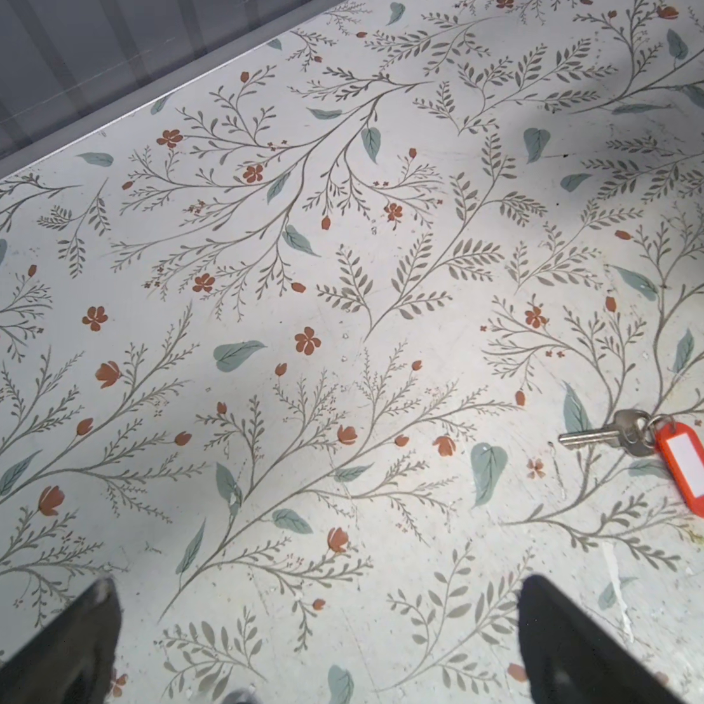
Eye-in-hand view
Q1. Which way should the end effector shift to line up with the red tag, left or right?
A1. right

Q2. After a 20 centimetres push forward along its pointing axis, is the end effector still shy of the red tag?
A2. No

